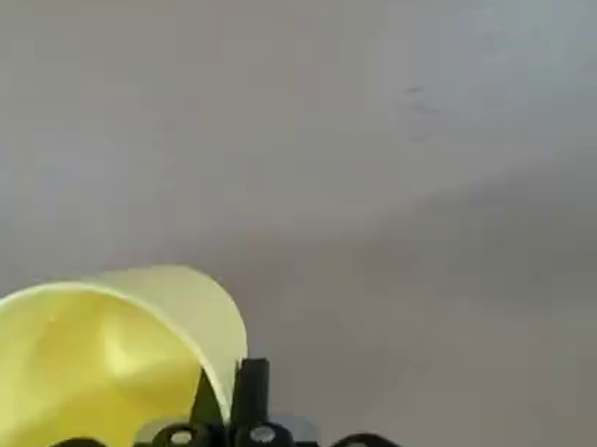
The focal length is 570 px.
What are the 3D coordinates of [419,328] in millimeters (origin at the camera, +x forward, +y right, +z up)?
(356, 73, -63)

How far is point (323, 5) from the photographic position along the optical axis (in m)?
0.336

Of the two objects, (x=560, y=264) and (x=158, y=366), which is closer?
(x=158, y=366)

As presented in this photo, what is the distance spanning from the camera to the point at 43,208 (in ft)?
1.230

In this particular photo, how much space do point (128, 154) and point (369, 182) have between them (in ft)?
0.507

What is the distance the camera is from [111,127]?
1.188 ft

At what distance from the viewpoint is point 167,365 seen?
20.0cm

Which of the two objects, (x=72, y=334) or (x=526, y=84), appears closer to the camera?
(x=72, y=334)

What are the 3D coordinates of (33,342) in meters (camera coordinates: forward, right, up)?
(0.169, -0.079, -0.036)

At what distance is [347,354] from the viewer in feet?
1.194

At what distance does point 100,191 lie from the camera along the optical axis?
369mm

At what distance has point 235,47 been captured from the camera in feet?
1.134

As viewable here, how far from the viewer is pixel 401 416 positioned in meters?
0.365

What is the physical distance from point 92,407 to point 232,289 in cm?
18.4

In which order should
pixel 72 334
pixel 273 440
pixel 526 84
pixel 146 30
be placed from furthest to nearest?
pixel 146 30, pixel 526 84, pixel 72 334, pixel 273 440

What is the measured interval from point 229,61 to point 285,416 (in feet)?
0.749

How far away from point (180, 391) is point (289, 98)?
0.202 meters
